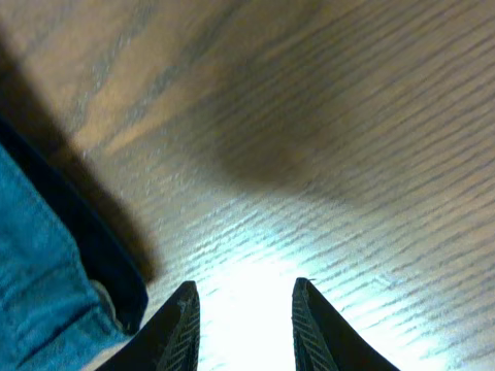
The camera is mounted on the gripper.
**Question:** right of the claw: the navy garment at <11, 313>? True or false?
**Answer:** false

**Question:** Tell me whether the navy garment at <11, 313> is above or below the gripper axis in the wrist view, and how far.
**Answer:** down by 1.4 in

